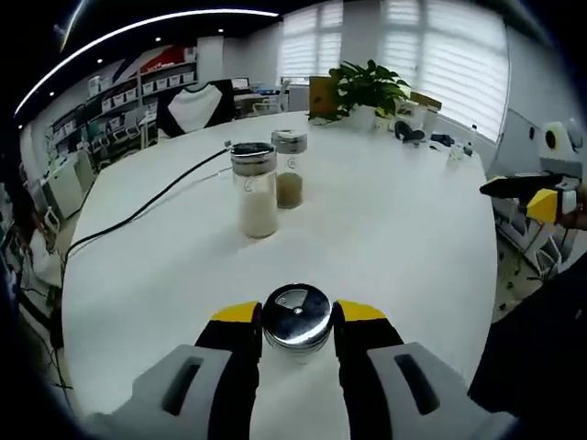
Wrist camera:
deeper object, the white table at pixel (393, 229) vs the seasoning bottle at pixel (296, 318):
the white table
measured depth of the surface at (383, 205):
0.35 metres
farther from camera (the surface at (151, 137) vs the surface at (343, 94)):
the surface at (151, 137)
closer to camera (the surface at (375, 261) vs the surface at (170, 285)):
the surface at (170, 285)
